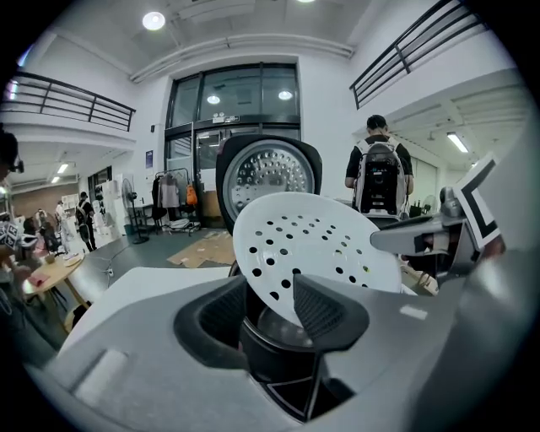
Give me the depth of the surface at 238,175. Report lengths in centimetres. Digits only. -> 25.5
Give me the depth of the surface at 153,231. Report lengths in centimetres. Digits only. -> 268.2
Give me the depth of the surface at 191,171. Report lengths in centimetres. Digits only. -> 276.7
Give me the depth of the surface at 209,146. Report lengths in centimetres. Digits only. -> 265.3
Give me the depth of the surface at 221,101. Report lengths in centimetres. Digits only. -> 244.2
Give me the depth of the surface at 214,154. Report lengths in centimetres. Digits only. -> 270.7
